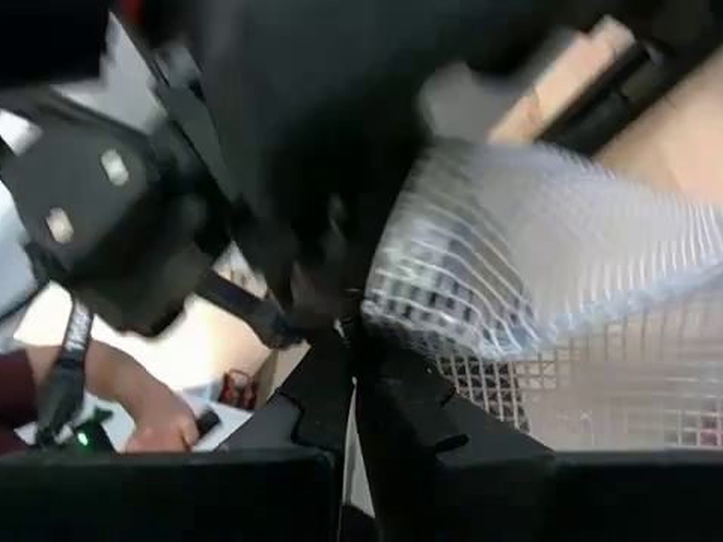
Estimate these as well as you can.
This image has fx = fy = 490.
<question>how far away is point 561,508 from the camera in this shot
Give it in cm.</question>
<answer>3.8cm.</answer>
<question>closer one? point 270,429 / point 649,149</question>
<answer>Point 270,429.</answer>
<question>How far off is point 76,155 from whoever took this picture? Give it in cm.</question>
<answer>12.4cm.</answer>
<question>nearer the camera? point 398,33 or point 20,182</question>
<answer>Point 398,33.</answer>
<question>From the camera, how far is point 121,145? Give it in cm.</question>
<answer>12.4cm.</answer>
<question>Calculate the distance from point 121,145 to point 398,33. Give it in cm.</question>
<answer>8.8cm.</answer>
<question>How far apart are point 270,429 and point 20,182 in real space, point to point? Give it in cm.</question>
<answer>10.7cm.</answer>
